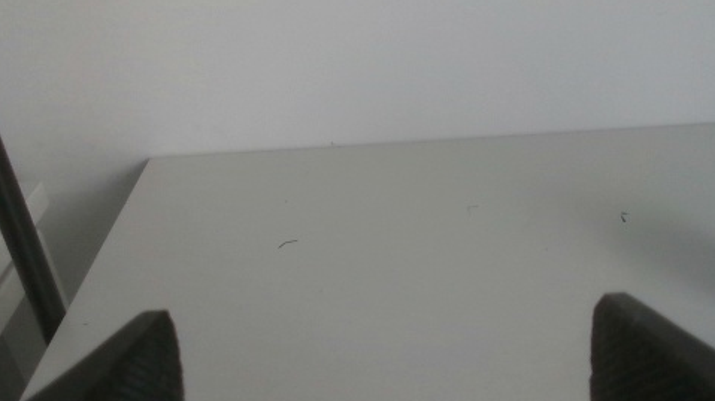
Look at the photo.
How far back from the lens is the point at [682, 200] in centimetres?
52.9cm.
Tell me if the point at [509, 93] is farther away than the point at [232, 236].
Yes.
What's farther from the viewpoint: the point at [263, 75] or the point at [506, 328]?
The point at [263, 75].
